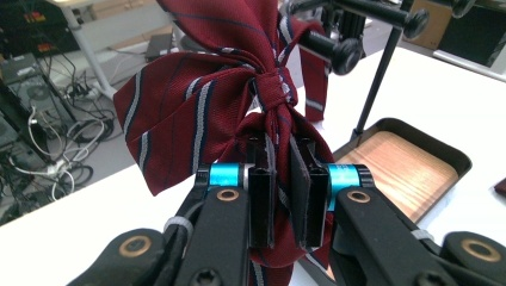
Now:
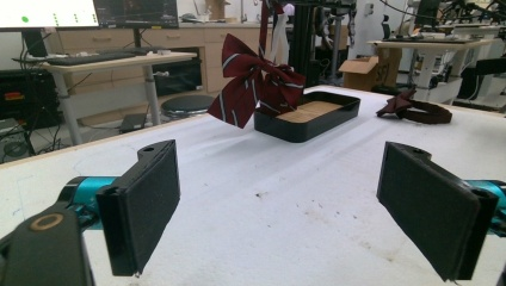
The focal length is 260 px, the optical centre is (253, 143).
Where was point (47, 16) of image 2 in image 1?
out of view
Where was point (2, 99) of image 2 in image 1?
[24, 21]
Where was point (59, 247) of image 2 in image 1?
on the gripper
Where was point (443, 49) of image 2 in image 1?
out of view
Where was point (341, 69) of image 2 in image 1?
out of view
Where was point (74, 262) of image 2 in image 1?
on the gripper
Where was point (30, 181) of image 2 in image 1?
out of view
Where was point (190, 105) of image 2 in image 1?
hidden
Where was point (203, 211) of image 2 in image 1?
out of view
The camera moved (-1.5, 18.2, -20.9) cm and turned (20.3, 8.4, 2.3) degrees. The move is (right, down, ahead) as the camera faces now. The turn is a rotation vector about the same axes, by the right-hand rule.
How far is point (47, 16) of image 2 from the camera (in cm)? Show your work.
Same point in image 1: out of view, so can't triangulate
Depth ≈ 129.7 cm
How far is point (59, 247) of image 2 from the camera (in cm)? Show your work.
Same point in image 1: it moves with the camera, so can't triangulate
Depth ≈ 5.0 cm
